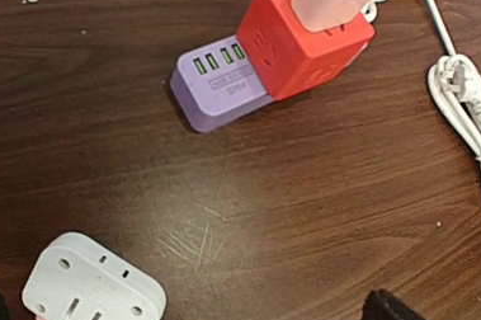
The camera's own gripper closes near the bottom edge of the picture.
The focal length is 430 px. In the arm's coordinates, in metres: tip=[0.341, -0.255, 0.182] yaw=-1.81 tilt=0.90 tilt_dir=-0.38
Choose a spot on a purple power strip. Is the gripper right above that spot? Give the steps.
Purple power strip: pixel (216, 85)
Where the gripper would land: (149, 306)
Gap right in the picture ≈ 0.045 m
Gap up in the picture ≈ 0.139 m
Picture right, in the arm's axes = (cos(yaw), sin(yaw)) = (cos(-1.81), sin(-1.81)) = (-0.237, -0.972)
Picture up, in the arm's axes = (-sin(yaw), cos(yaw)) = (0.972, -0.237)
Move = gap right · picture right + gap up · picture up = 0.045 · (-0.237, -0.972) + 0.139 · (0.972, -0.237) = (0.124, -0.077) m
Target = tip + move = (0.341, -0.255) + (0.124, -0.077) = (0.465, -0.332) m
Distance to move = √(0.124² + (-0.077)²) = 0.146 m
Lined up (within 0.02 m)? 0.146 ≥ 0.02, so no
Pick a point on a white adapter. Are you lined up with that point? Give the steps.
White adapter: pixel (89, 293)
Where the gripper would land: (149, 306)
Gap right in the picture ≈ -0.028 m
Gap up in the picture ≈ 0.005 m
Picture right, in the arm's axes = (cos(yaw), sin(yaw)) = (cos(-1.81), sin(-1.81)) = (-0.237, -0.972)
Picture up, in the arm's axes = (-sin(yaw), cos(yaw)) = (0.972, -0.237)
Move = gap right · picture right + gap up · picture up = -0.028 · (-0.237, -0.972) + 0.005 · (0.972, -0.237) = (0.011, 0.026) m
Target = tip + move = (0.341, -0.255) + (0.011, 0.026) = (0.352, -0.229) m
Distance to move = √(0.011² + 0.026²) = 0.028 m
Lined up (within 0.02 m)? 0.028 ≥ 0.02, so no
